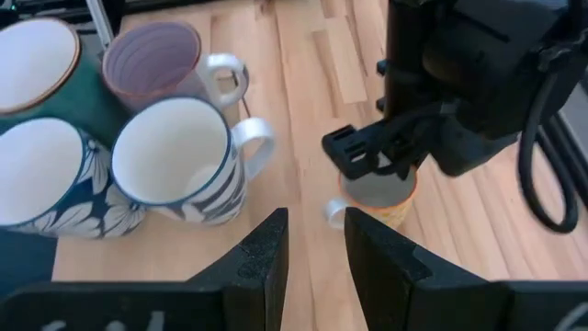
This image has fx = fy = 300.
Q1. How much farther into the scene does point 254,56 lie than point 132,275?
A1. 29.0 centimeters

Q2. Find the depth of point 56,275.
A2. 28.4 centimeters

Q3. Point 541,53 to point 65,279, how far?
A3. 39.9 centimeters

Q4. Based on this photo, what's the distance between point 254,56 and point 56,275?
A4. 45.2 centimeters

Q5. I need to know if point 541,53 is closer than 20 centimeters to the camera. True or false?
A5. True

Q6. How far away does point 323,224 sit from the point where this was shot?
A6. 43.1 centimeters

Q7. Verify: point 65,279 has smaller depth from the camera than point 310,85. True or false?
A7. True

